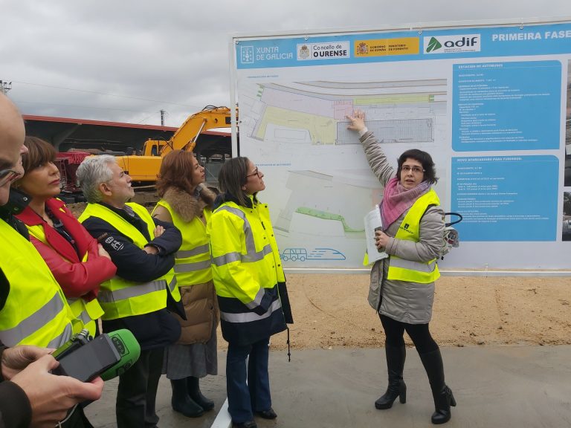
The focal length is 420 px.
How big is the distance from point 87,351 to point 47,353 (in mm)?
118

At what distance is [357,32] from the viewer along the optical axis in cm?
299

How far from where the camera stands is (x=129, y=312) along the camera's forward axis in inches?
93.9

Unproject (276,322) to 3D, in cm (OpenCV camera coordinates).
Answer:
(-6, 76, 292)

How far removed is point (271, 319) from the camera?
288cm

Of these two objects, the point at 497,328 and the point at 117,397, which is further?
the point at 497,328

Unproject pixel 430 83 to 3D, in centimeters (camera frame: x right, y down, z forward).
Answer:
(102, -92, 294)

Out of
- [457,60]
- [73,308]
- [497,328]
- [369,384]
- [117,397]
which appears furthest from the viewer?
[497,328]

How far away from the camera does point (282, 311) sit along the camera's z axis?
120 inches

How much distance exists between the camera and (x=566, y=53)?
2.82 m

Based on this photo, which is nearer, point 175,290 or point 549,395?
point 175,290

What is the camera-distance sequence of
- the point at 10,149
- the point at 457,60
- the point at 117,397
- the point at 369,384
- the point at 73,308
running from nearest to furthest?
the point at 10,149 → the point at 73,308 → the point at 117,397 → the point at 457,60 → the point at 369,384

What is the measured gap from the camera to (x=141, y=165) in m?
16.7

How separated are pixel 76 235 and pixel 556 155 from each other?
121 inches

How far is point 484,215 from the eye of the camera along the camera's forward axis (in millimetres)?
3000

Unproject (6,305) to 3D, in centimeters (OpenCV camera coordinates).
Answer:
(-90, 29, 134)

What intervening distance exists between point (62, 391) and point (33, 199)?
1.37 metres

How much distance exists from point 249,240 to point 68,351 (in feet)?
5.34

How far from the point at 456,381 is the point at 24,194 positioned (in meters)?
3.49

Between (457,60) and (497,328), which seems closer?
(457,60)

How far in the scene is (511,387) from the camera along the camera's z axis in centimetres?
344

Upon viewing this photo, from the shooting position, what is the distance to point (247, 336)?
9.14 feet

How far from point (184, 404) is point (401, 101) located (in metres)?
2.78
